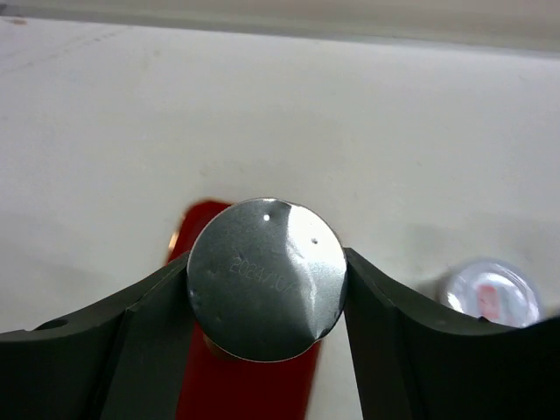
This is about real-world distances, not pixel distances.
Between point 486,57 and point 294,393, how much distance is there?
43.5 centimetres

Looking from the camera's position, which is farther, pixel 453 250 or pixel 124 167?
pixel 124 167

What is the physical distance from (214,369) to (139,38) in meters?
0.449

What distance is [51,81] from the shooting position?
47.3 cm

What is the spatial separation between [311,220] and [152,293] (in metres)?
0.057

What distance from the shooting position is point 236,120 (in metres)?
0.415

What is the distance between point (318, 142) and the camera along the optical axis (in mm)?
393

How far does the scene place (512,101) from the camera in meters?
0.387

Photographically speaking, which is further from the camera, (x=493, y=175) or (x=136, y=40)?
(x=136, y=40)

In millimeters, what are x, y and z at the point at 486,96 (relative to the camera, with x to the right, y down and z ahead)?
(236, -134, 392)

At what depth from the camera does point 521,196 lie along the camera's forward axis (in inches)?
13.69

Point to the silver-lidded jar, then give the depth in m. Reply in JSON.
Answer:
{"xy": [267, 279], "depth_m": 0.116}

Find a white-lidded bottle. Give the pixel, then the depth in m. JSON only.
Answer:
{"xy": [491, 292], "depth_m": 0.232}

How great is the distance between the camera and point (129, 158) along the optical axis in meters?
0.412

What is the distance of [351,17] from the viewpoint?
1.409 feet

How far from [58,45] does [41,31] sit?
49 millimetres

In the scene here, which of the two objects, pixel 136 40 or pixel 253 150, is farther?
pixel 136 40

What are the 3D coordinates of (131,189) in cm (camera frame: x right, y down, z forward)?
(-17.3, -2.7, 39.7)

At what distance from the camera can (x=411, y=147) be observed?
37.9 centimetres
